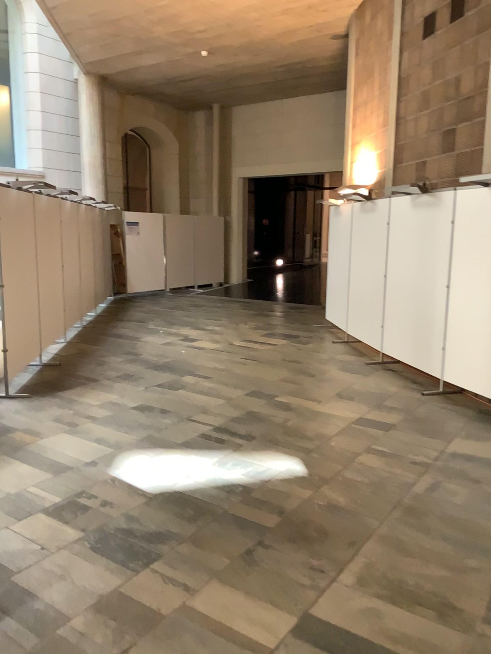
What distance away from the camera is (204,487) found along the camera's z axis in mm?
3355

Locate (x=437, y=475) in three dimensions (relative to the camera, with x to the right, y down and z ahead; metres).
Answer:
(1.25, 1.01, 3.54)

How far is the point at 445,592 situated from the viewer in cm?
240

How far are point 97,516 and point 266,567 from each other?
1015 millimetres

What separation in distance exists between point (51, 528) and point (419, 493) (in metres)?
2.12

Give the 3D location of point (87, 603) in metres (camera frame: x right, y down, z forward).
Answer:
(-0.66, 1.20, 2.30)

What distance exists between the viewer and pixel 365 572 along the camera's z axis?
2531mm

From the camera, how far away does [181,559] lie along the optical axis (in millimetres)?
2609

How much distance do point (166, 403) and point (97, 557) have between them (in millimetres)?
2241

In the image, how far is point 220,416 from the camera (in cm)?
456

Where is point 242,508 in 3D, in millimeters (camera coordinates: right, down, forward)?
(-9, 1081, 3117)

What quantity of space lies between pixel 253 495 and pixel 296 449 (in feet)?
2.43

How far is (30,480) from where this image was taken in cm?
341

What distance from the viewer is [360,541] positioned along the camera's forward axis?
278 centimetres

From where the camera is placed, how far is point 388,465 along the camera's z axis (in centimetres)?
367

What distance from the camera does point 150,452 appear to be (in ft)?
12.6
